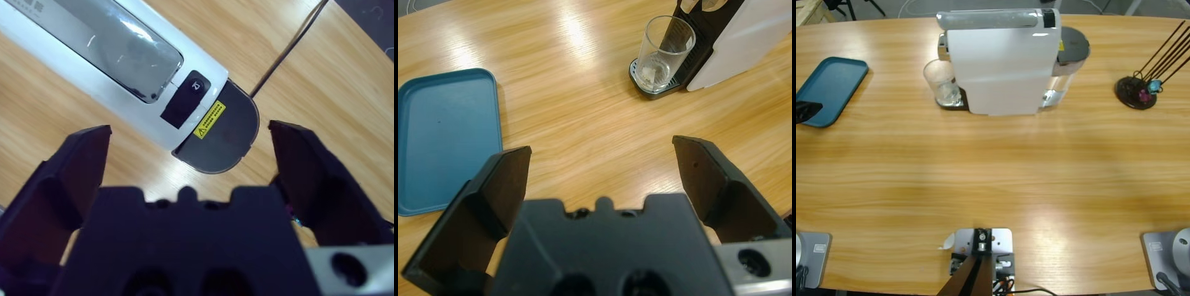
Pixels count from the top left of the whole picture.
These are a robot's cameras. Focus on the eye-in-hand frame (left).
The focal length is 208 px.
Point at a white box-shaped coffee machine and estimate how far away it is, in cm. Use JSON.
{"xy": [96, 50], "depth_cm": 16.2}
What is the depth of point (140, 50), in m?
0.165
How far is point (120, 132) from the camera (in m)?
0.382
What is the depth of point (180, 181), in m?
0.405
